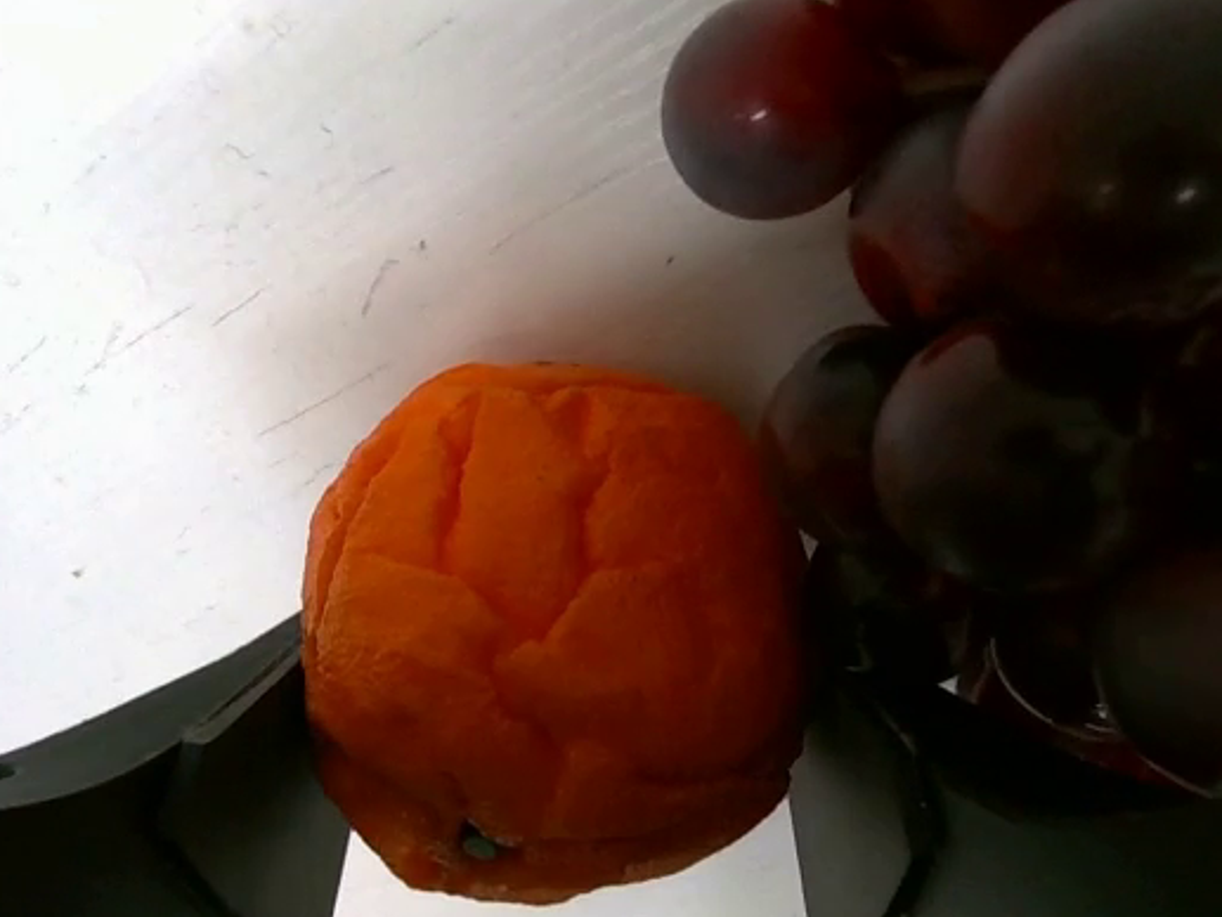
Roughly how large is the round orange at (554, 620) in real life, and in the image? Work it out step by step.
Actual size ≈ 6.1 cm
Edges: (554, 365), (554, 901)
Size in pixels = 901 - 365 = 536 px
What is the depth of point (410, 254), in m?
0.124
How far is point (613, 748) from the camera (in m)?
0.093
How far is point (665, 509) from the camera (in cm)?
9.9
